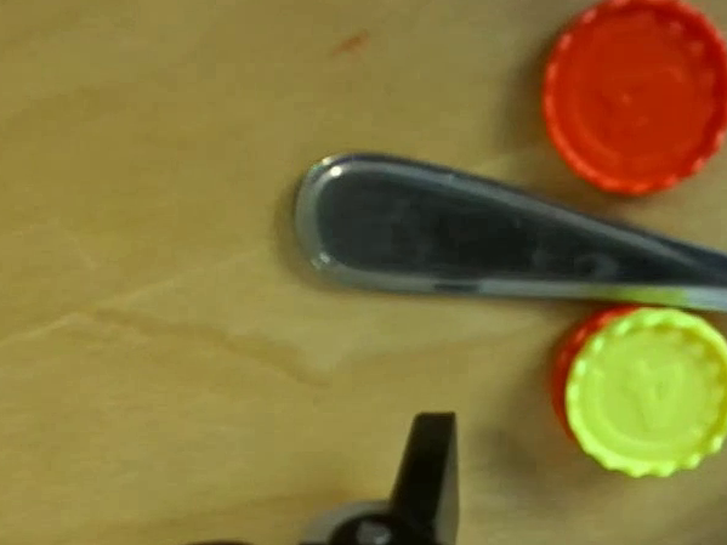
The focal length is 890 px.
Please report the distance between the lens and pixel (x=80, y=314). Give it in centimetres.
17.5 cm
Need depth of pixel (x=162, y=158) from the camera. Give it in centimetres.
16.3 cm
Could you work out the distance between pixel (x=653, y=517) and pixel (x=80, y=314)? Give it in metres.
0.116 m
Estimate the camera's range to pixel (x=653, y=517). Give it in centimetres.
17.1 cm
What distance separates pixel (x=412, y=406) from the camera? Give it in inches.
6.7 in
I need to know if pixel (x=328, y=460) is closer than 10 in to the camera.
yes
